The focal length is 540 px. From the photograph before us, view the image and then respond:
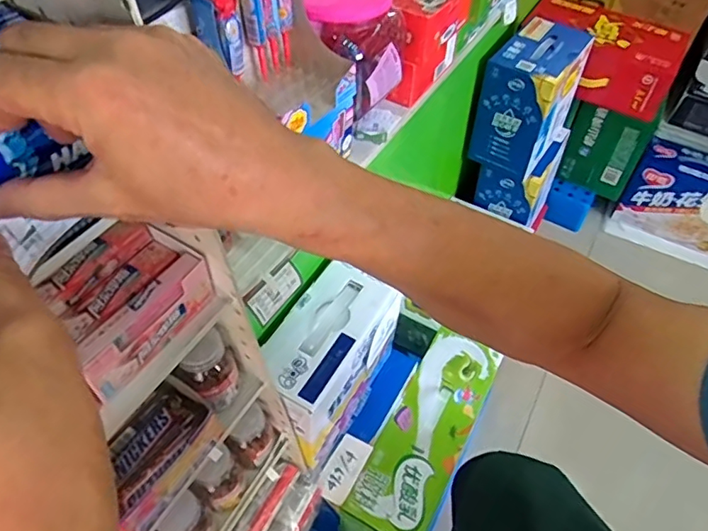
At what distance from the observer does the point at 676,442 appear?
11.94 inches

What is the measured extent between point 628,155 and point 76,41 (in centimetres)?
134.2

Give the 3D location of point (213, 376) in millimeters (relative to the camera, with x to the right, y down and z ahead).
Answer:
(-124, 97, 493)

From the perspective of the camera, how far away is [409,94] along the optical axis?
706mm

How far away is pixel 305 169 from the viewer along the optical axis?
0.252 m

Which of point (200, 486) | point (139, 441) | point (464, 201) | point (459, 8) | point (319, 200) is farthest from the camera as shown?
point (464, 201)

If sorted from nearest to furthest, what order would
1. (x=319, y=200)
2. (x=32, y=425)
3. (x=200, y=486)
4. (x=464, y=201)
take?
(x=32, y=425) < (x=319, y=200) < (x=200, y=486) < (x=464, y=201)

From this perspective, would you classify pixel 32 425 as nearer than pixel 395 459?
Yes

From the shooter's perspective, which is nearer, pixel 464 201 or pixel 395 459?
pixel 395 459

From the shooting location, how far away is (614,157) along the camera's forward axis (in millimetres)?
1299

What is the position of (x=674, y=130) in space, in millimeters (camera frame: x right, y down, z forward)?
(864, -365, 1378)

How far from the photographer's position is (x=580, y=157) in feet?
4.426

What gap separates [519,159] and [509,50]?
0.704 ft

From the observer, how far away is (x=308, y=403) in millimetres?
569

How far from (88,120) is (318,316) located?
0.451 metres

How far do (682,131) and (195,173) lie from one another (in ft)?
4.978

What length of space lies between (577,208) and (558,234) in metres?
0.091

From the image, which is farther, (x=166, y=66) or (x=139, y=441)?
(x=139, y=441)

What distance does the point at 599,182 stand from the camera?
1382mm

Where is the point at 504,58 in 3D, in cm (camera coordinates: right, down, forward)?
(28.4, -39.1, 97.8)

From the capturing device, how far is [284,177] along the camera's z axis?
9.70 inches

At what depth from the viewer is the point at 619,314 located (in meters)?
0.327

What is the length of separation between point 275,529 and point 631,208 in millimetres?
1213
